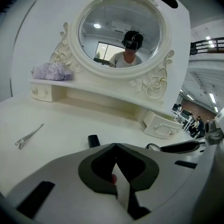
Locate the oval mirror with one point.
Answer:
(121,33)

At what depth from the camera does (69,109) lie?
8.72 inches

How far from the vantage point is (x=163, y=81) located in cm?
27.3

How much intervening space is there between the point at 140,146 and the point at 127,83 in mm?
270

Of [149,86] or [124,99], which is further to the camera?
[149,86]

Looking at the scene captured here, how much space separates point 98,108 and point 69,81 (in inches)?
6.51

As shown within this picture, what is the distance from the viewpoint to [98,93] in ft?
0.678

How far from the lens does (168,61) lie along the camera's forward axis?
22.5 cm

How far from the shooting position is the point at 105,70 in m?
0.260

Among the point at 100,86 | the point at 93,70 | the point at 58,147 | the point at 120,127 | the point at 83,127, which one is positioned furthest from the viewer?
the point at 100,86

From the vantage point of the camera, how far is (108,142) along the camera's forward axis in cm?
14.5

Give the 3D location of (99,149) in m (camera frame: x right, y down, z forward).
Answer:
(-0.018, 0.051, 0.084)

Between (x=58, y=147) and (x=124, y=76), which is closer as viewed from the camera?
(x=58, y=147)

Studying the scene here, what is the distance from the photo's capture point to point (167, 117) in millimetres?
240

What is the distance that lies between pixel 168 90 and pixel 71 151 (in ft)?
1.684

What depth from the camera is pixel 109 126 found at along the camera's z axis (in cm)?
20.2

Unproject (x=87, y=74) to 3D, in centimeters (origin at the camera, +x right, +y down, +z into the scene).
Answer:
(-11.8, -17.7, 28.0)

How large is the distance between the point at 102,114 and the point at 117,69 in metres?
0.202
